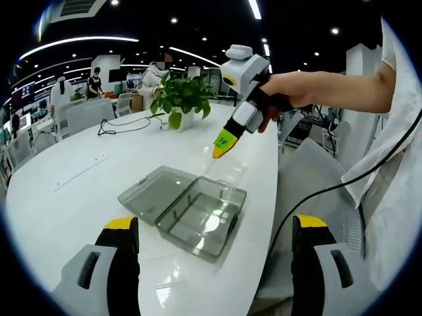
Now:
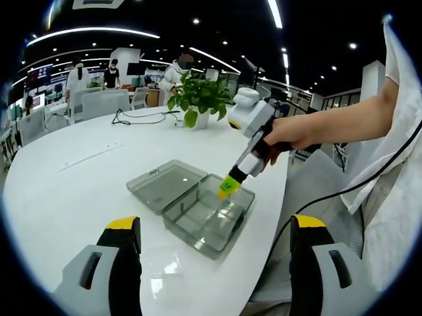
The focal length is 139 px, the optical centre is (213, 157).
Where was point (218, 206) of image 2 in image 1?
[211, 207]
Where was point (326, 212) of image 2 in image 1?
[321, 201]
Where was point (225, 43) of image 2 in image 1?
[204, 39]
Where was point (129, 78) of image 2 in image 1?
[111, 85]
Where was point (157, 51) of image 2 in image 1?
[137, 54]
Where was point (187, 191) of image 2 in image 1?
[179, 197]
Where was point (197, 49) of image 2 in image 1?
[177, 48]
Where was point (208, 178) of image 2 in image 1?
[197, 181]
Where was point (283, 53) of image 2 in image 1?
[264, 44]
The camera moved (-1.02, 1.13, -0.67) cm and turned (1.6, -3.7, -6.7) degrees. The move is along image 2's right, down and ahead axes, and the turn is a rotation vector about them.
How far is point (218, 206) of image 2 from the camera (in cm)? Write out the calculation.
Same point in image 1: (211, 207)
Lens distortion: small
With the camera's turn undone = (211, 207) rotated by (-1.6, 3.7, 6.7) degrees = (214, 211)
Disparity in y = 211 - 206 = 5 px, too small to triangulate
Estimated depth ≈ 29.5 cm
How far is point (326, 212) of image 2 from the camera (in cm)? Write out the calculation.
Same point in image 1: (321, 201)
Lens distortion: too large to triangulate
Estimated depth ≈ 18.2 cm
